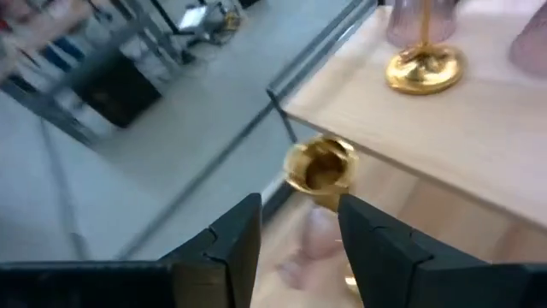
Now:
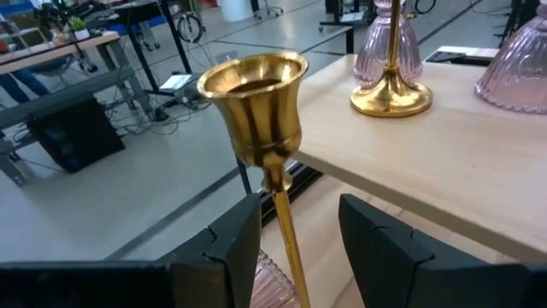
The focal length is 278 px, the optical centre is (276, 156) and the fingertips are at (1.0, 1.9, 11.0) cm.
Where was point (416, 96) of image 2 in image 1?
[448, 70]
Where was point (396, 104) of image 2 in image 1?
[427, 84]
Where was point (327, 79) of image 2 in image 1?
[362, 48]
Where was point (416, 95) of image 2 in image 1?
[448, 69]
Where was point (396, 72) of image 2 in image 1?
[429, 52]
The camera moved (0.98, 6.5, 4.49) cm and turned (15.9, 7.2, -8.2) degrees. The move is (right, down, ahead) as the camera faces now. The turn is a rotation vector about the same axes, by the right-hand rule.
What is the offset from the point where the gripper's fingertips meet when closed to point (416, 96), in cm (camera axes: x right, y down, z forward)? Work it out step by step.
In image 1: (448, 70)
Lens distortion: small
Corrected for the turn = (448, 70) rotated by (-15.9, -7.2, 8.2) degrees = (402, 173)
Disparity in y = 173 - 96 = 77 px
Pixels from centre = 173 - 156 = 17 px
Depth = (focal length × move down - pixels from centre × move ahead) / disparity = (278 × 6.5 - 17 × 4.49) / 77 = (1807 - 76.33) / 77 = 1730.67 / 77 = 22.5 cm
Right of the camera ≈ 11.5 cm
Down from the camera ≈ -5.0 cm
From the fingertips = (right, down, depth) - fingertips = (11.5, -5.0, 22.5) - (1.0, 1.9, 11.0) = (10.5, -6.9, 11.5) cm
Between the fingers? no
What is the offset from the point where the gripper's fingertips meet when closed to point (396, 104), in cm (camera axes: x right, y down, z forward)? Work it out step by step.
In image 1: (427, 84)
Lens distortion: small
Corrected for the turn = (427, 84) rotated by (-15.9, -7.2, 8.2) degrees = (384, 182)
Disparity in y = 182 - 104 = 78 px
Pixels from centre = 182 - 156 = 26 px
Depth = (focal length × move down - pixels from centre × move ahead) / disparity = (278 × 6.5 - 26 × 4.49) / 78 = (1807 - 116.74) / 78 = 1690.26 / 78 = 21.7 cm
Right of the camera = (x - centre x) × depth / focal length = (396 - 276) × 21.7 / 278 = 9.4 cm
Down from the camera = (y - centre y) × depth / focal length = (104 - 156) × 21.7 / 278 = -4.1 cm
From the fingertips = (right, down, depth) - fingertips = (9.4, -4.1, 21.7) - (1.0, 1.9, 11.0) = (8.4, -6.0, 10.7) cm
Between the fingers? no
